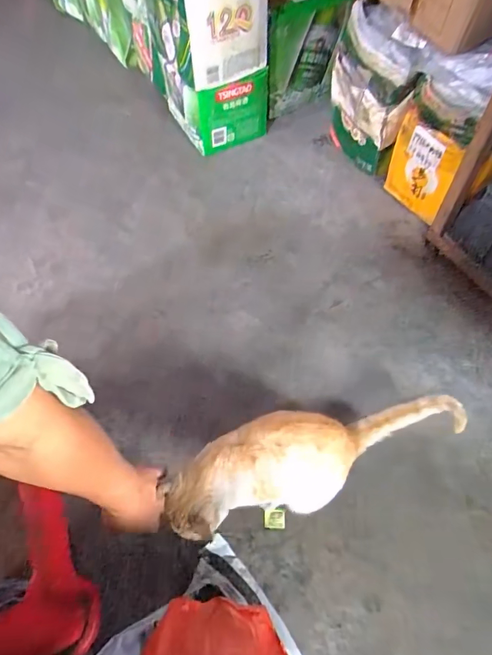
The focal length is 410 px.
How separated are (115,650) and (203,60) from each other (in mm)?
1212

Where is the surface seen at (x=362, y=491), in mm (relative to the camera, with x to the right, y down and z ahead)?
(213, 300, 739)

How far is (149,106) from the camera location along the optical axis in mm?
1394

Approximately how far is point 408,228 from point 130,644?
3.515 ft

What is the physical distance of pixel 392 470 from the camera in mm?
747

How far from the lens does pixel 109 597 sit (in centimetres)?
67.7

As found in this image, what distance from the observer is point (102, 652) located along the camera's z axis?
0.625 m

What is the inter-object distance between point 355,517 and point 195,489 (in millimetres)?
351

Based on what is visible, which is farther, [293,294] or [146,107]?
[146,107]

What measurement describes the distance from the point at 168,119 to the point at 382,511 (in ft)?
4.145

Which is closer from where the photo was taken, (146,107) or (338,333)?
(338,333)

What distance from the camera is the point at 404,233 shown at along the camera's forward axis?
42.15 inches

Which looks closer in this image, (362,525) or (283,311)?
(362,525)

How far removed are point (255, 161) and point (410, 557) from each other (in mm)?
1102

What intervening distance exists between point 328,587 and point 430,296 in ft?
2.120

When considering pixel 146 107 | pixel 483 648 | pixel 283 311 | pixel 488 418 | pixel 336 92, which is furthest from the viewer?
pixel 146 107

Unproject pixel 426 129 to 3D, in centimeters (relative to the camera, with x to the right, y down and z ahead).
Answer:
(41.4, -45.4, 92.7)

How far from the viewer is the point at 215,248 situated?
1.079 metres

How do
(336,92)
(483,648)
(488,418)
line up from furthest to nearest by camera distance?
(336,92), (488,418), (483,648)

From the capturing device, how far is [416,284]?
972 mm

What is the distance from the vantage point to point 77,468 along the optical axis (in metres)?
0.332

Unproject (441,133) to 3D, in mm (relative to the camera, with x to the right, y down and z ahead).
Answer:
(437, -433, 906)

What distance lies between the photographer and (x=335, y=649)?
0.625 m
